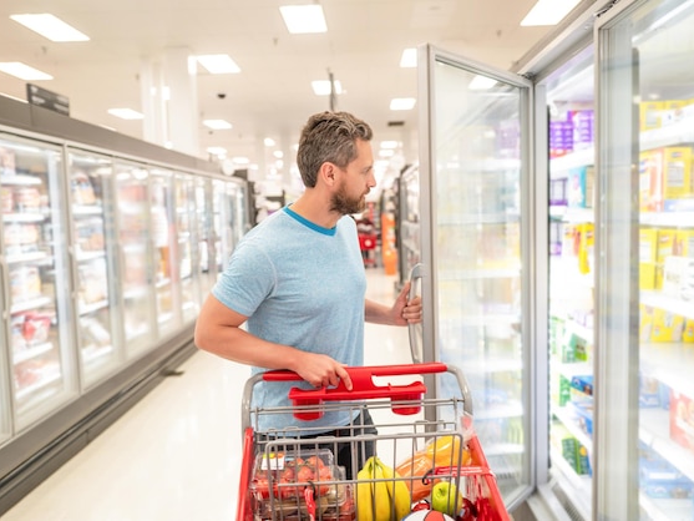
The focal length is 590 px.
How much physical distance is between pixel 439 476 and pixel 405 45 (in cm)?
847

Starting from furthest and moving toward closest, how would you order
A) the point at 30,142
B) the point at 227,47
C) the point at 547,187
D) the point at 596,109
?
the point at 227,47
the point at 30,142
the point at 547,187
the point at 596,109

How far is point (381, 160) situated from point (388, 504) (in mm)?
24951

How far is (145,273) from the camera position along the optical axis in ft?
19.4

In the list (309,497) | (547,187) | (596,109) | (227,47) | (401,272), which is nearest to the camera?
(309,497)

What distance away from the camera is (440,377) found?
2444 millimetres

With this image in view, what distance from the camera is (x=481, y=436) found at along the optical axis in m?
2.79

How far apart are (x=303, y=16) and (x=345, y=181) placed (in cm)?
634

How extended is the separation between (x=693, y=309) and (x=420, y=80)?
1.14 meters

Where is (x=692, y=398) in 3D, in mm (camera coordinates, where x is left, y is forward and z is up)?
(-1086, 1840, -433)

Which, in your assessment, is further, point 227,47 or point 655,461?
point 227,47

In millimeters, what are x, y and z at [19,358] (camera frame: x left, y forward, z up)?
(2089, 3816, -624)

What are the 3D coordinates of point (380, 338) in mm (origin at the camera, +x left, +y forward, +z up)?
(-429, 7505, -989)

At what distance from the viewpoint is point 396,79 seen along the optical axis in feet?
35.8

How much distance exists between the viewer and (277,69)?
9.90m

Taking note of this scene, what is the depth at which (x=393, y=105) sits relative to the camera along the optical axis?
13.5 metres

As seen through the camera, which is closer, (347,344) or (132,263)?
(347,344)

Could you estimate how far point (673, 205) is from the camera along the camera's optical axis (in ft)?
6.34

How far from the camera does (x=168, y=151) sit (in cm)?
624

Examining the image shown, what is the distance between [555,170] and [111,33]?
274 inches

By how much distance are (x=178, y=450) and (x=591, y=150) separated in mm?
3146

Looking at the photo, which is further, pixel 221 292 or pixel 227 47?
pixel 227 47

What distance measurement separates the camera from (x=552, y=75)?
2440 mm
